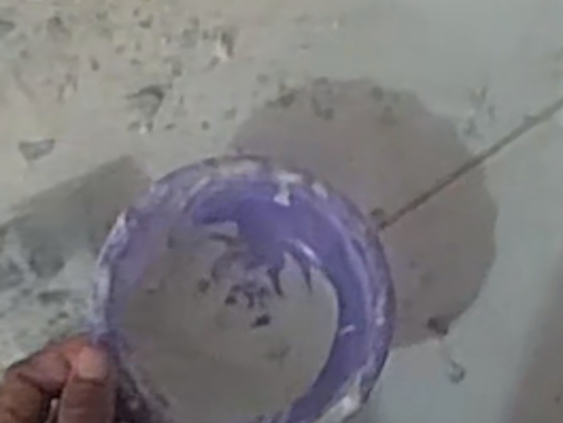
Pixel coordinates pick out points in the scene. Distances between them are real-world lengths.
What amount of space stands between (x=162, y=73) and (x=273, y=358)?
14.6cm

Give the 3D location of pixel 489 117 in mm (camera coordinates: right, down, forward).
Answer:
(96, -43, 583)

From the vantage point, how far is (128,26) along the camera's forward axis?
1.997 feet

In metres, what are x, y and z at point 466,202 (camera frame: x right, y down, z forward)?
(0.086, -0.004, 0.587)

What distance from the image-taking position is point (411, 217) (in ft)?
1.930

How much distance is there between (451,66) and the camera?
23.02 inches

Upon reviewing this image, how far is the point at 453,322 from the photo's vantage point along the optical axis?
593 mm

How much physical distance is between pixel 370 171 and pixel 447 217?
42mm

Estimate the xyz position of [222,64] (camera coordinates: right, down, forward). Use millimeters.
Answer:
(-28, -70, 603)

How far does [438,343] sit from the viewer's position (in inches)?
23.38

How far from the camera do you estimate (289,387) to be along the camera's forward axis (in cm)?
59.4

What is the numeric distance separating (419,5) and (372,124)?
0.194 ft

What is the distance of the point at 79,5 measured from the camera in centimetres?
61.1

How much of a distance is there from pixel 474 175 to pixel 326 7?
10.5cm

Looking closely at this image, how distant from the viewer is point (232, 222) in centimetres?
60.0

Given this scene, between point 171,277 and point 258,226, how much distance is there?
48 mm

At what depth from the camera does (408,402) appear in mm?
596

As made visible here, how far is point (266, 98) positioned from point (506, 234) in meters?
0.130
